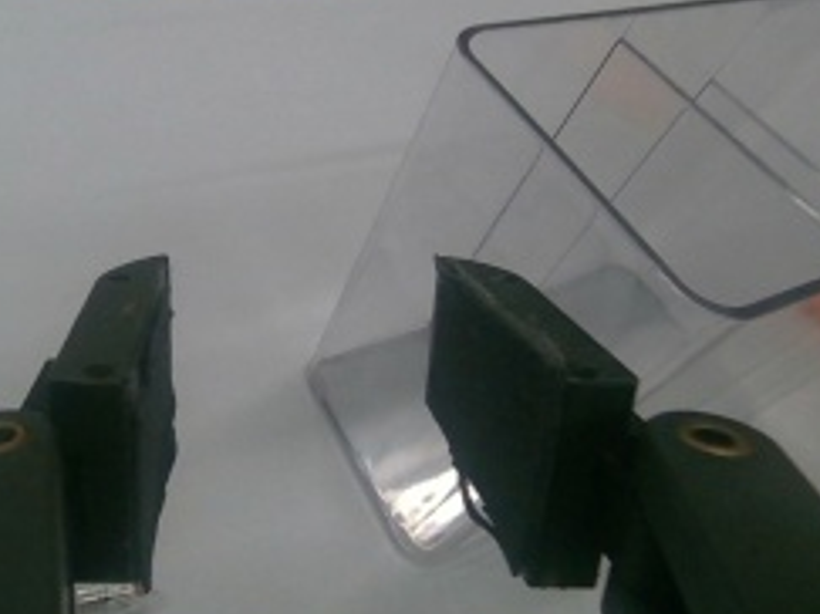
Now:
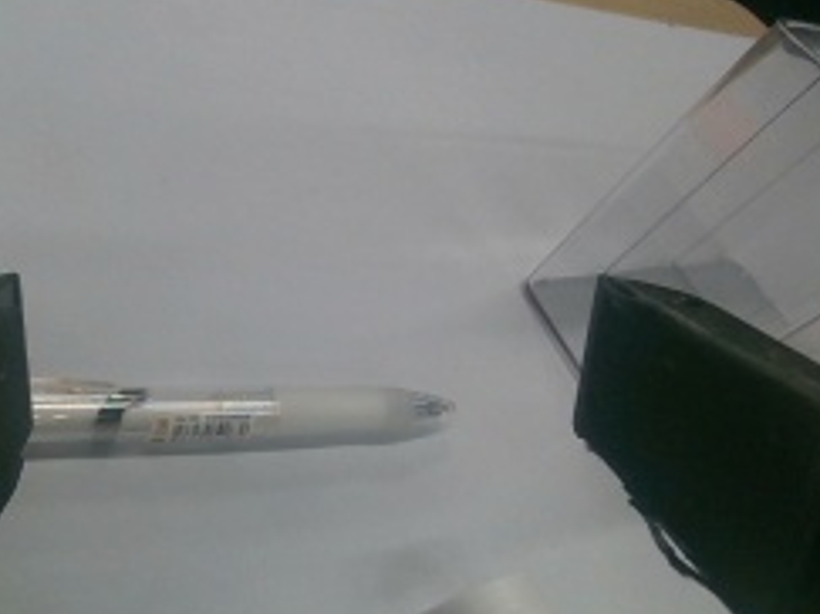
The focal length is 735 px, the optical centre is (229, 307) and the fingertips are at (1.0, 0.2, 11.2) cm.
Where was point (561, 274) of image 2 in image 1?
[350, 346]
